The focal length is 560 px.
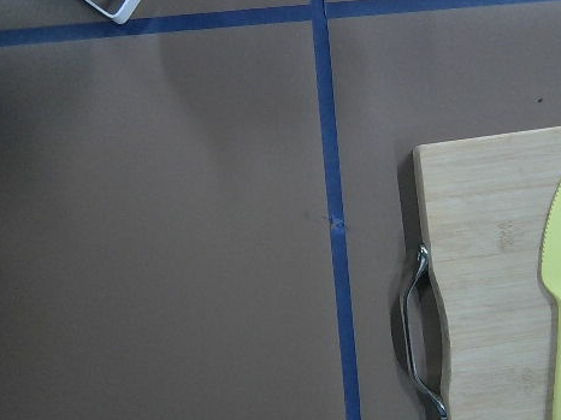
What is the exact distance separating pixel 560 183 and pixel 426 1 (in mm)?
141

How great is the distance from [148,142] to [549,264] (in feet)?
0.863

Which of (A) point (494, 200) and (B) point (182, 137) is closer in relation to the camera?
(A) point (494, 200)

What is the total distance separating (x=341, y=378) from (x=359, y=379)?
1.2 centimetres

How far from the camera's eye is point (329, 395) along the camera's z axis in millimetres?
360

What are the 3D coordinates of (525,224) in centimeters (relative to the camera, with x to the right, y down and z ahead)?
(15.2, 0.9, 33.9)

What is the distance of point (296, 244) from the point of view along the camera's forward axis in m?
0.359

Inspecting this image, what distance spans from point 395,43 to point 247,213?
0.143 m

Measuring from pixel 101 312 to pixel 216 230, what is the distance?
9.0 cm

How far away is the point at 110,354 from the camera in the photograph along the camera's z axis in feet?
1.199

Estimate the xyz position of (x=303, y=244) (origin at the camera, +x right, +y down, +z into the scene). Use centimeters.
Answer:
(1.5, 2.2, 35.9)

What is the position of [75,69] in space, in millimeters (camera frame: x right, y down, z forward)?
(-128, -88, 364)

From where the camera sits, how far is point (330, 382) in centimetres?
35.9

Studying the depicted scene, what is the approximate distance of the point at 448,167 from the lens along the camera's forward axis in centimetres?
34.1

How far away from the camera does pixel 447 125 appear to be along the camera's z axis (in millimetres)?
353

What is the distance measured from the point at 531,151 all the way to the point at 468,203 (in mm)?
50

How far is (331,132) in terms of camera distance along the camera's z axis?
0.357 metres

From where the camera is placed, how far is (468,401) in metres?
0.344

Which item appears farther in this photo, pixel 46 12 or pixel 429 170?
pixel 46 12

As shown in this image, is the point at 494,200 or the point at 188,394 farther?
the point at 188,394

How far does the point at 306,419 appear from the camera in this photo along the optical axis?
1.183ft
